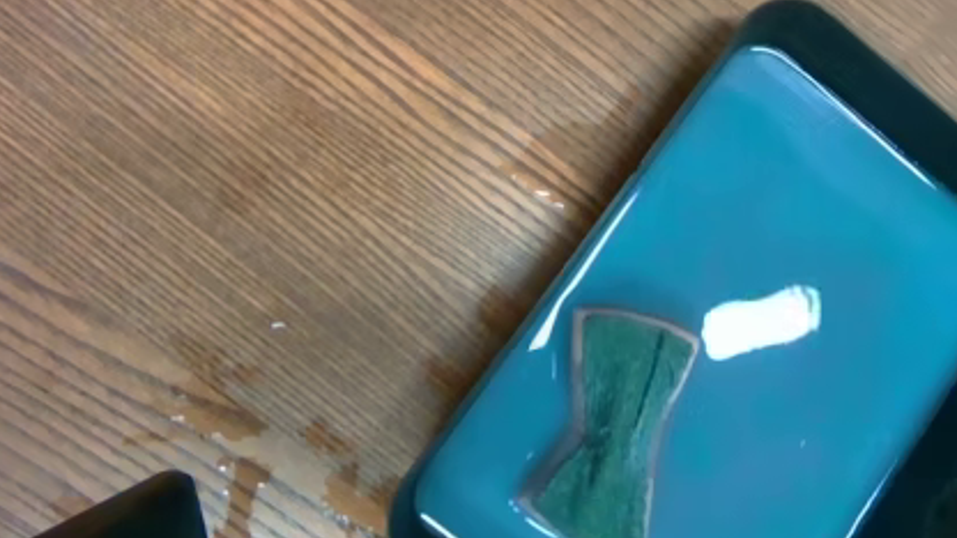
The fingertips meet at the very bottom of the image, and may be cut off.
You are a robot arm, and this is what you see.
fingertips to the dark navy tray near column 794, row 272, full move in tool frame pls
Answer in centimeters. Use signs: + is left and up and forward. -10.1, -8.2, 22.2
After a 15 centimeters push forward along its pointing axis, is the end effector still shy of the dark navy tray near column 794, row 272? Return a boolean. true
